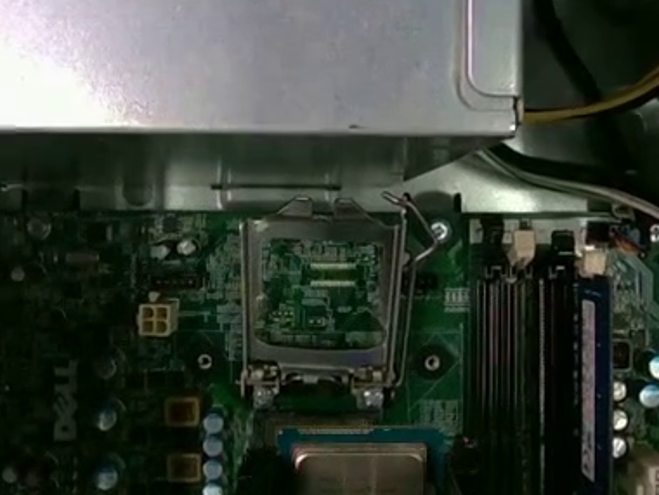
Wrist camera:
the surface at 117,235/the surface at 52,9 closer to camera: surface at 52,9
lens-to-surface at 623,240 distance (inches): 8.9
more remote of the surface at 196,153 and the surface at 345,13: surface at 196,153
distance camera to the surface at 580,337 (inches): 8.5
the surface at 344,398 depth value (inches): 9.1
